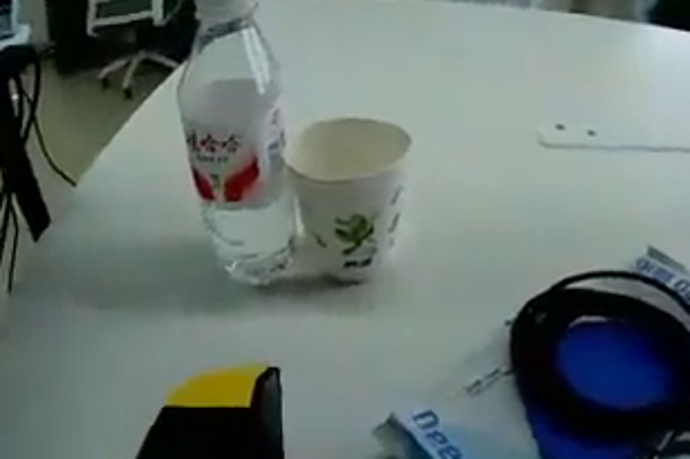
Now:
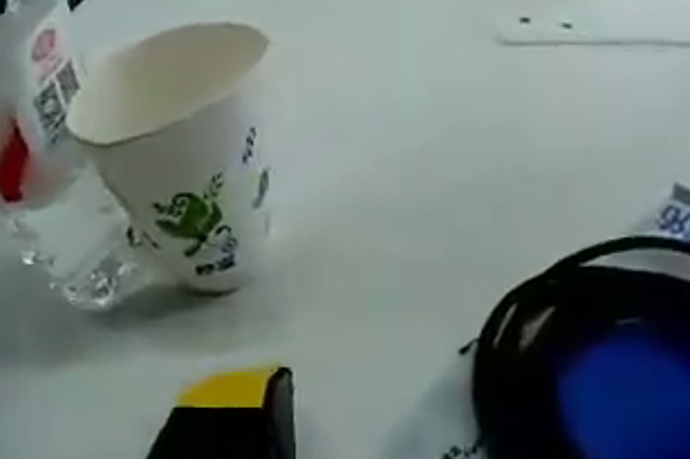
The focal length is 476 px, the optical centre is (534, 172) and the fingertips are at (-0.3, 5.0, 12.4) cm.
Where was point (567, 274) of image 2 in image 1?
[561, 290]
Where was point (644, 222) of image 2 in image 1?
[625, 264]
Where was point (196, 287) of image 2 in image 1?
[337, 277]
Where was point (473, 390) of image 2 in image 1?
[510, 343]
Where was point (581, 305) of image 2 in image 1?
[571, 308]
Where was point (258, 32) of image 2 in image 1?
[403, 131]
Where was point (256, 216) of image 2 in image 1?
[388, 237]
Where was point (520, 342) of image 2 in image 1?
[536, 322]
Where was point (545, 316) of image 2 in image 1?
[548, 311]
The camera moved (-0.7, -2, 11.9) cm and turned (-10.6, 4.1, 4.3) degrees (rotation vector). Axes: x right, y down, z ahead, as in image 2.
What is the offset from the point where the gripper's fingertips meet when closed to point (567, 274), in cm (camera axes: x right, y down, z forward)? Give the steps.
Same point in image 1: (561, 290)
Lens distortion: small
With the camera's turn undone = (561, 290) rotated by (10.6, -4.1, -4.3) degrees = (532, 199)
Parallax in y = 199 − 274 = -75 px
Pixels from centre = 199 − 172 = 27 px
Depth = (focal length × move down − pixels from centre × move ahead) / parallax = (476 × (-2) − 27 × 11.9) / (-75) = (-952 − 321.3) / (-75) = -1273.3 / (-75) = 17.0 cm
Right of the camera = (x − centre x) × depth / focal length = (567 − 534) × 17.0 / 476 = 1.2 cm
Down from the camera = (y − centre y) × depth / focal length = (274 − 172) × 17.0 / 476 = 3.6 cm
From the fingertips = (right, down, depth) − fingertips = (1.2, 3.6, 17.0) − (-0.3, 5.0, 12.4) = (1.5, -1.4, 4.6) cm
If I closed now, would that point be between the fingertips? no
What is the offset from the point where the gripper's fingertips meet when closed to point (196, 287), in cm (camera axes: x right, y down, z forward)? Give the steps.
Same point in image 1: (337, 277)
Lens distortion: too large to triangulate
Estimated depth ≈ 14.1 cm
Right of the camera ≈ -12.7 cm
Down from the camera ≈ 4.3 cm
From the fingertips = (right, down, depth) − fingertips = (-12.7, 4.3, 14.1) − (-0.3, 5.0, 12.4) = (-12.4, -0.7, 1.7) cm
If I closed now, would that point be between the fingertips? no
